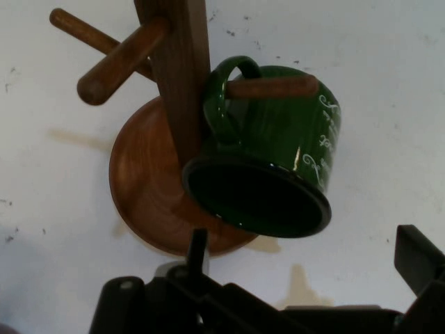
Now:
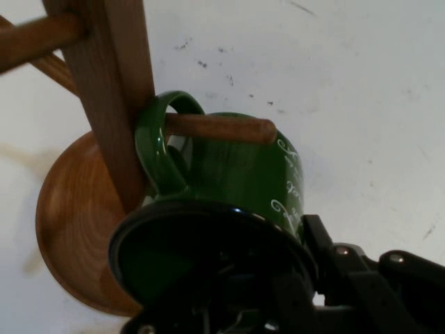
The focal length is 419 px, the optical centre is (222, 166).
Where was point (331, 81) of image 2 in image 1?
[352, 33]
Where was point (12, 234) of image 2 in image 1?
[90, 202]
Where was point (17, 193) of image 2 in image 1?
[88, 167]
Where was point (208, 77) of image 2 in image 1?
[236, 45]
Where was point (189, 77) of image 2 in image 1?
[219, 47]
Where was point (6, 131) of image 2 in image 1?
[69, 116]
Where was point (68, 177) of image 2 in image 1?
[130, 149]
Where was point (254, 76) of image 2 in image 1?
[279, 38]
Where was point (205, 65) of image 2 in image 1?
[233, 34]
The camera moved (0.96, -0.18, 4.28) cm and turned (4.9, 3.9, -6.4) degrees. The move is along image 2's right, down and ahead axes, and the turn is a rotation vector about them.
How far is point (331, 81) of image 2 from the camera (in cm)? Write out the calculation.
Match in image 1: (352, 33)
Lens distortion: small
Corrected for the turn = (352, 33) rotated by (-4.9, -3.9, 6.4) degrees = (330, 87)
Disparity in y = 87 - 81 = 6 px, too small to triangulate
Depth ~ 38.9 cm
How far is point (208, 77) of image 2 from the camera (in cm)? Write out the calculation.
Match in image 1: (236, 45)
Lens distortion: small
Corrected for the turn = (236, 45) rotated by (-4.9, -3.9, 6.4) degrees = (219, 84)
Disparity in x = 219 - 208 = 11 px
Pixels from centre = 219 - 222 = -3 px
Depth = (focal length * move right - pixels from centre * move ahead) / disparity = (419 * 0.96 - (-3) * 4.28) / 11 = (402.24 - (-12.84)) / 11 = 415.08 / 11 = 37.7 cm
